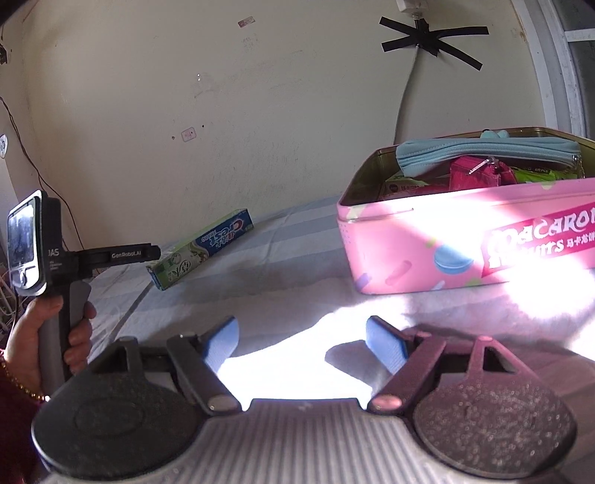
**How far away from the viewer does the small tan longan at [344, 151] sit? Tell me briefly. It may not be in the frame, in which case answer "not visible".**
not visible

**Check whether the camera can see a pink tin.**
Yes

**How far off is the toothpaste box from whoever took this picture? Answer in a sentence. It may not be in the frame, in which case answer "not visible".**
The photo places the toothpaste box at a depth of 39.4 cm.

